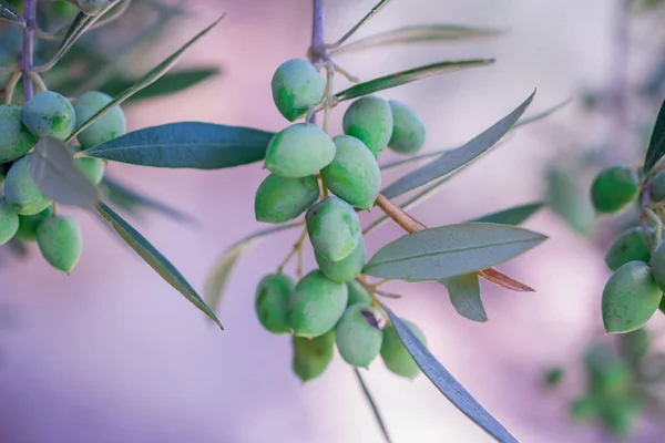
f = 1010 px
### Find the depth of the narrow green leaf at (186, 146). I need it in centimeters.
29.0 centimeters.

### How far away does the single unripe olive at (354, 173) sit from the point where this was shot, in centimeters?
27.0 centimeters.

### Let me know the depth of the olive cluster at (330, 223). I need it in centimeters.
26.7 centimeters.

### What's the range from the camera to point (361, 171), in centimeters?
27.0 centimeters.

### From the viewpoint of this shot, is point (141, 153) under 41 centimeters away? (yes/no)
Yes.

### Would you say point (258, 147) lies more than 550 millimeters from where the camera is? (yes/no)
No.

